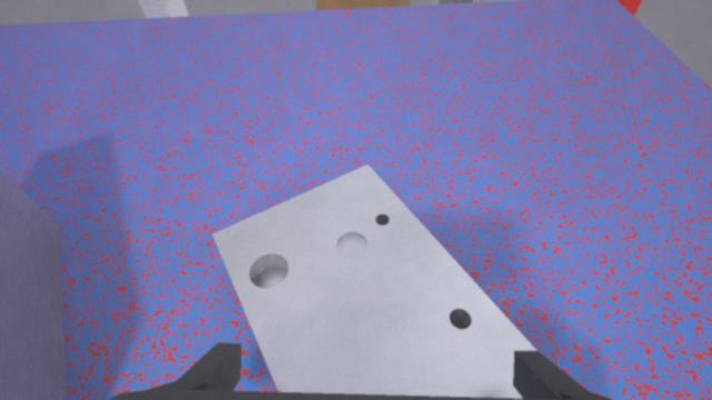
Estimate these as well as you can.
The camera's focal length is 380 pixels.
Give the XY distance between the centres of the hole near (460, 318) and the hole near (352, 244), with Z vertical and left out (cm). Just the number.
6.8
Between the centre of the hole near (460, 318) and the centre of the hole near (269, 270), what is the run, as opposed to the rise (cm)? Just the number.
10.1
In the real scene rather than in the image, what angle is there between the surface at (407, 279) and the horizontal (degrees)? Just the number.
0
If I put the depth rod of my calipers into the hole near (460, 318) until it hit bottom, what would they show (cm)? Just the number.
1.4
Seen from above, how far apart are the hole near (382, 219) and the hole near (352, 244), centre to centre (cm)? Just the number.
2.4
